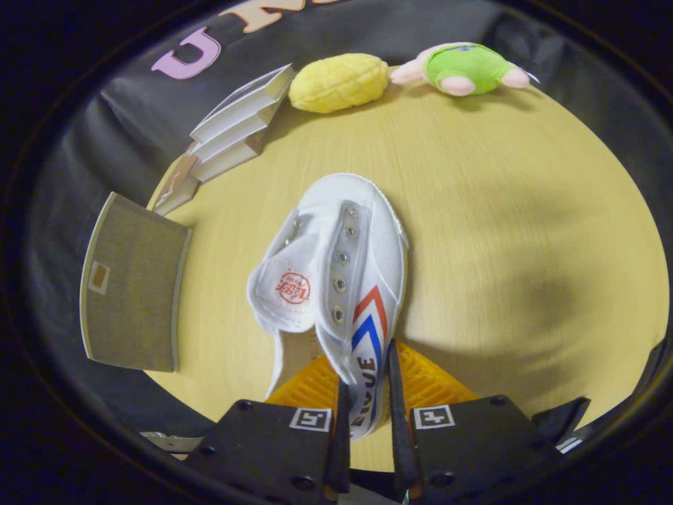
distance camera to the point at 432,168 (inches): 8.1
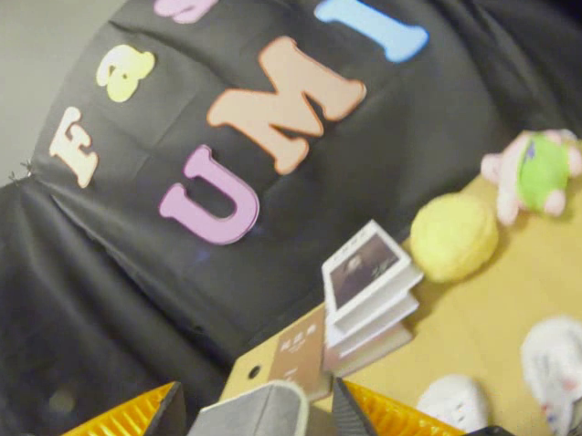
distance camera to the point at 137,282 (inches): 43.1
